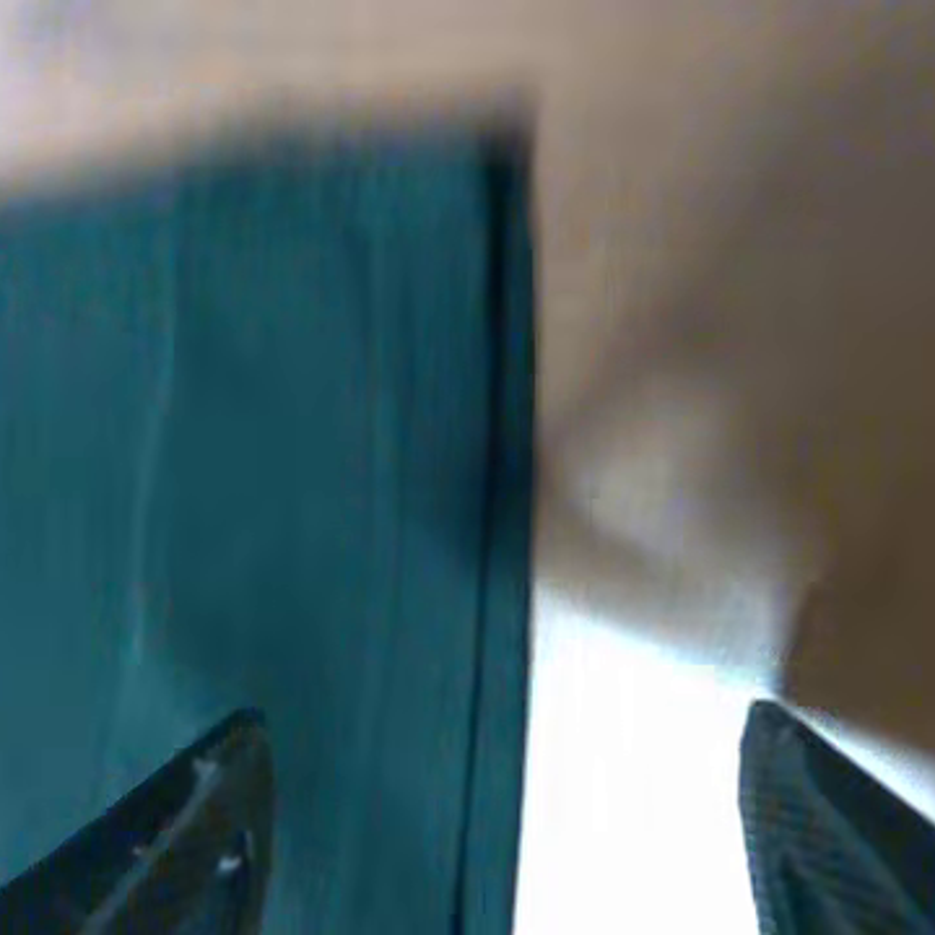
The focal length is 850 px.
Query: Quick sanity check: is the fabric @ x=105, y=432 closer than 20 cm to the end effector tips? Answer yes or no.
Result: Yes.
